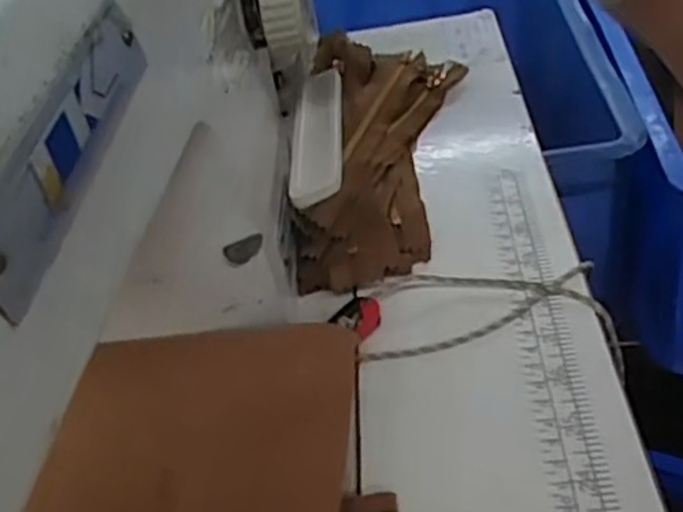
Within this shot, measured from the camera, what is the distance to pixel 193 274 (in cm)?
33.4

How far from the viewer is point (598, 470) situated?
309 millimetres

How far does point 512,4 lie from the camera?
2.703 feet

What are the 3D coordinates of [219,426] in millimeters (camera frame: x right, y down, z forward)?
(-50, 70, 329)

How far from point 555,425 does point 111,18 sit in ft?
0.748

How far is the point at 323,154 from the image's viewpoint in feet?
1.227

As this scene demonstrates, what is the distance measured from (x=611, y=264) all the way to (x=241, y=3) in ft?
1.429

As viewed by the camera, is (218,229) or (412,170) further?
(412,170)

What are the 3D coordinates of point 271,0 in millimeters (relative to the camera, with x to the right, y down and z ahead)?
(-30, -110, 345)

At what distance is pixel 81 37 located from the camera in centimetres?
19.9

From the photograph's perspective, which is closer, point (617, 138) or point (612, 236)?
point (617, 138)

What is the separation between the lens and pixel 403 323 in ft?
1.255

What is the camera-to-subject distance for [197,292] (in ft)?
1.115

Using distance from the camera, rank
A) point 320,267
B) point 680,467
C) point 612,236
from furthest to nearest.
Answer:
point 680,467 > point 612,236 > point 320,267

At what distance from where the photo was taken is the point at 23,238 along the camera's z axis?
0.529 ft

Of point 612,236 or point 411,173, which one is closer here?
point 411,173

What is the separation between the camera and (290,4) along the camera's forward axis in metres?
0.347

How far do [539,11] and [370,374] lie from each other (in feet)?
1.784

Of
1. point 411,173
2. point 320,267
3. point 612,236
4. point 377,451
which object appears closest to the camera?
point 377,451

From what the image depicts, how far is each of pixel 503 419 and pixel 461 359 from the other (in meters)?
0.035

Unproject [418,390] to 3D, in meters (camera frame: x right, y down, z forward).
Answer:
(0.033, 0.059, 0.349)

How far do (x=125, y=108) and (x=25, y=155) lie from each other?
50 millimetres

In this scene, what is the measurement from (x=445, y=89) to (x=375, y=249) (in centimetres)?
16.9
